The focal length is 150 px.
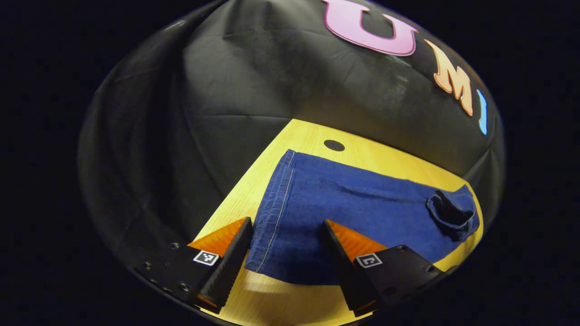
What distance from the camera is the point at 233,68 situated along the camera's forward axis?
31.9cm

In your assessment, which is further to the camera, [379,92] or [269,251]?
[379,92]

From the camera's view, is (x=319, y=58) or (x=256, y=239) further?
(x=319, y=58)

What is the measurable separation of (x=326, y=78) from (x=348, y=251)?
0.441m

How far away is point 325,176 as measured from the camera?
230mm

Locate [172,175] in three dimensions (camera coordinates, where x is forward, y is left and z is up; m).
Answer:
(0.384, 0.410, -0.040)

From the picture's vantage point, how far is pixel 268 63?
32.1cm

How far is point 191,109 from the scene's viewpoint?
378mm

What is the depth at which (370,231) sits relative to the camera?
15.3cm

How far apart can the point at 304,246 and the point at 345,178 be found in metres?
0.149

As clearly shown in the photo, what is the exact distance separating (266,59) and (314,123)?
285 millimetres

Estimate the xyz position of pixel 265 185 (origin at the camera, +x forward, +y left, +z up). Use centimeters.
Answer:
(20.3, 3.5, -3.2)

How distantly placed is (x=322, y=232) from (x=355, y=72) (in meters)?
0.438

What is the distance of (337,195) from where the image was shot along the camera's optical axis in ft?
0.651

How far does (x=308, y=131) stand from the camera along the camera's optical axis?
403 mm

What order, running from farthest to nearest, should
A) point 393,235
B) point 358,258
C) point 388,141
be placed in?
point 388,141
point 393,235
point 358,258

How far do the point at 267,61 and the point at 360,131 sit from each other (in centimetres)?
38.7

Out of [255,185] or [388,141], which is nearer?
[255,185]

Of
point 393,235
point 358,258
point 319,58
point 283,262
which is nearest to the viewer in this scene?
point 358,258

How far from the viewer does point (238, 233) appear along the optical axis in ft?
0.352

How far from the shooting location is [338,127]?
0.445 metres

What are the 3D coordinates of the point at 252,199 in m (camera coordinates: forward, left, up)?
(0.179, 0.049, -0.049)

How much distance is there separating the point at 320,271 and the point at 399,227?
15.1cm
